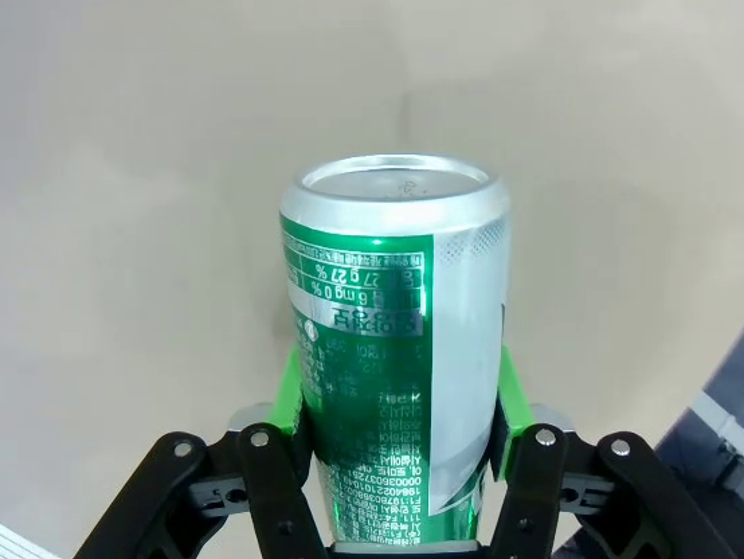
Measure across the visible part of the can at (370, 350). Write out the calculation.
Real size ≈ 4.6 cm
Edge pixels: (300, 350), (500, 350)
Size in the image = 500 − 300 = 200 px
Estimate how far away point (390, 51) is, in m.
0.179
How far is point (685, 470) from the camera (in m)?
1.586
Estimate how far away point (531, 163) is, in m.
0.205
